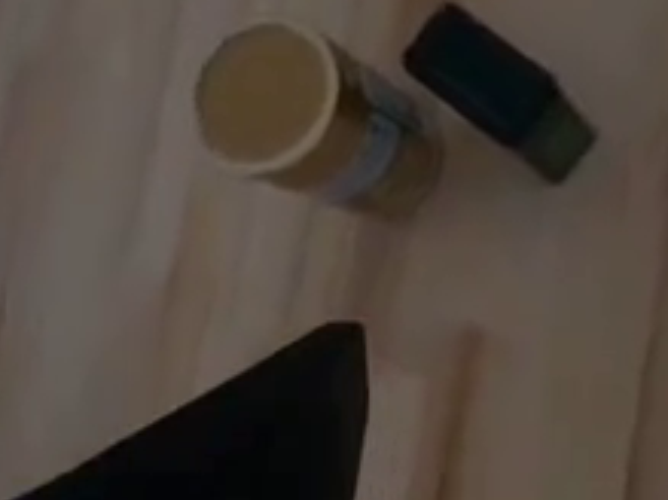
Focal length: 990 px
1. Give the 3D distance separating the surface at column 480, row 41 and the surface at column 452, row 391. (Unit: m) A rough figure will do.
about 0.16m
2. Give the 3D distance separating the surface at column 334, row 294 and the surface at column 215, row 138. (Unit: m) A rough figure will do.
about 0.12m
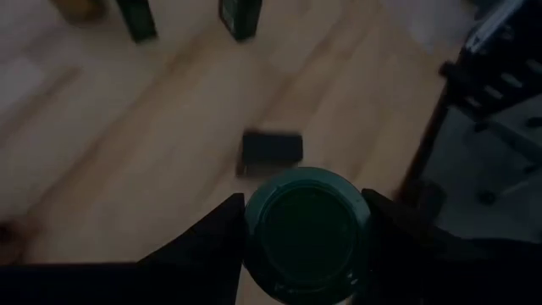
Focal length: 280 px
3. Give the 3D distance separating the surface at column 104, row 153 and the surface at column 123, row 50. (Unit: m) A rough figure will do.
about 0.13m
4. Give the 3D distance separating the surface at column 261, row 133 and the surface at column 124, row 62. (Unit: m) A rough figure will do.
about 0.21m
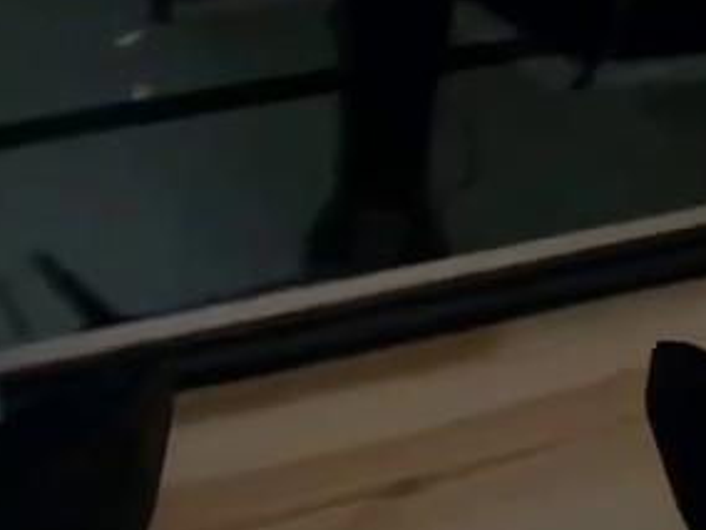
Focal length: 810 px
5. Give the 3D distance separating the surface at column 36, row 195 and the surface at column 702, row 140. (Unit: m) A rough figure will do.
about 1.34m
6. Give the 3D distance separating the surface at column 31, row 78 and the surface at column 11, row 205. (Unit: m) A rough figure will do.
about 0.37m
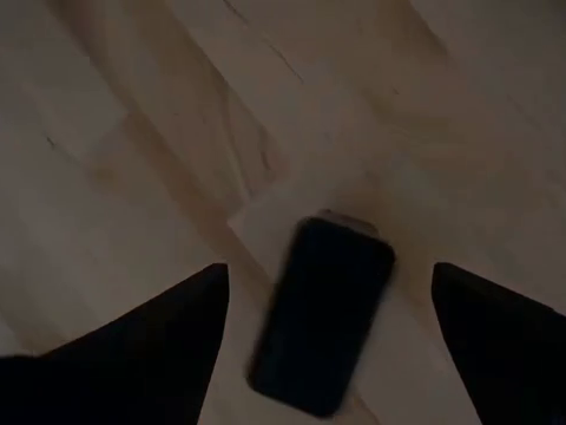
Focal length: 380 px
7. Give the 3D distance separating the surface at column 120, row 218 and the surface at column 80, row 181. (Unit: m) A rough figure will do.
about 0.03m
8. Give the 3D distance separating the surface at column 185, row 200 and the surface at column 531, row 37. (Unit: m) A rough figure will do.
about 0.19m
